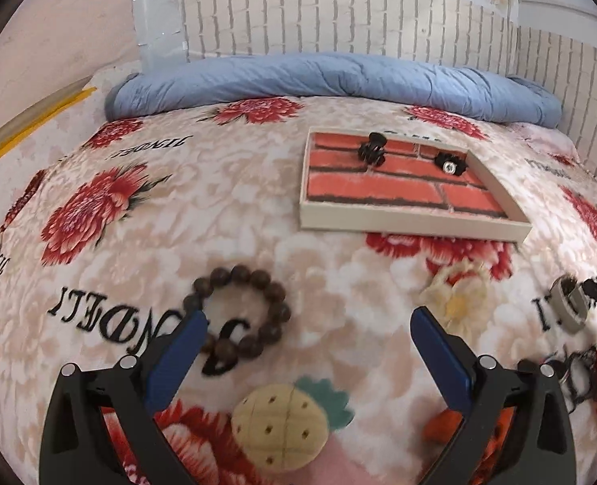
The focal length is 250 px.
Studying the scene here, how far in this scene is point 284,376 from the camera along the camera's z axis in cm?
16.6

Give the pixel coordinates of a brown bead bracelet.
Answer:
(243,311)

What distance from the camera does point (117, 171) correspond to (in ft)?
1.371

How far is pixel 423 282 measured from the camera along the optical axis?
22.3 centimetres

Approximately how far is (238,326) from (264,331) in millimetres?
29

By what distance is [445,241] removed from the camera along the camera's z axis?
262 mm

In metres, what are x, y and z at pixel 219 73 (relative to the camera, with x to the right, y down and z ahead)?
(-0.278, -0.578, 0.678)

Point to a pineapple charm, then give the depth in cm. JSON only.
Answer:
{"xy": [283, 423], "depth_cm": 11.1}

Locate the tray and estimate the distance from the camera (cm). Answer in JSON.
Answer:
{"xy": [408, 222], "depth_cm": 25.2}

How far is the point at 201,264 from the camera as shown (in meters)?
0.241

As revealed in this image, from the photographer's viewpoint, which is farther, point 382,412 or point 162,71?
point 162,71

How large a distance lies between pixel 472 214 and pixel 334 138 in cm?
27.1

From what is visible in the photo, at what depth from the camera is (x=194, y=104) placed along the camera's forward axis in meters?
0.717

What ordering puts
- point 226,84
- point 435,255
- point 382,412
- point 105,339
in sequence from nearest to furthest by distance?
point 382,412 → point 105,339 → point 435,255 → point 226,84

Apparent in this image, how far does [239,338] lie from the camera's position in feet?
0.620

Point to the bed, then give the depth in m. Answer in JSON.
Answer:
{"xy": [154, 234], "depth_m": 0.274}

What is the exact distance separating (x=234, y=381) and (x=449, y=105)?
97.4 centimetres

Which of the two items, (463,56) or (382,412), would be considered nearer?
(382,412)

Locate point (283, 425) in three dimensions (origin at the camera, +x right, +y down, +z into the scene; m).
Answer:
(-0.010, 0.101, 0.110)

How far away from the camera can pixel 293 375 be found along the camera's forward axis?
0.167 m

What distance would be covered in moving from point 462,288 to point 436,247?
3.32 inches
